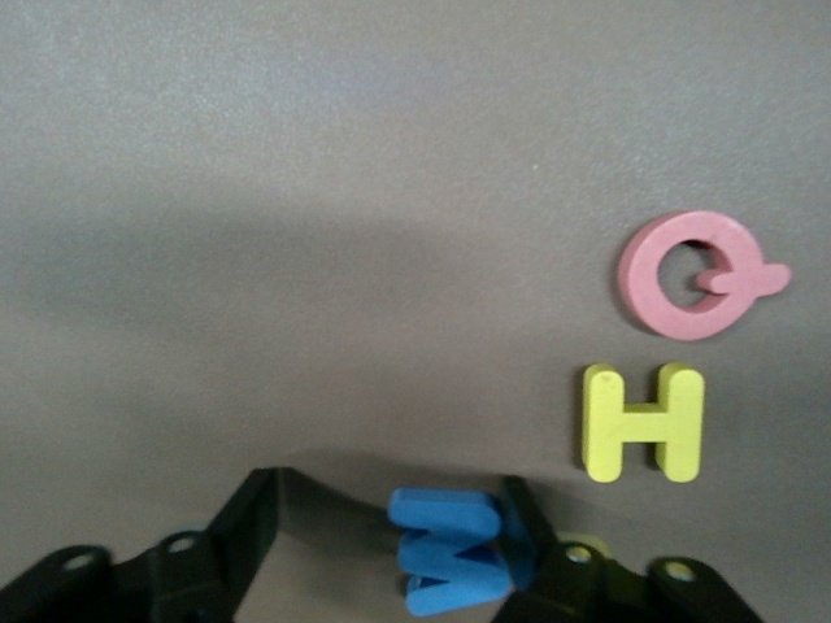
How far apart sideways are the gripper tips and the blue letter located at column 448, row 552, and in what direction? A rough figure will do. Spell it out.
Right by two centimetres
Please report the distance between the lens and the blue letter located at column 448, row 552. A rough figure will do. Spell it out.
Fourteen centimetres
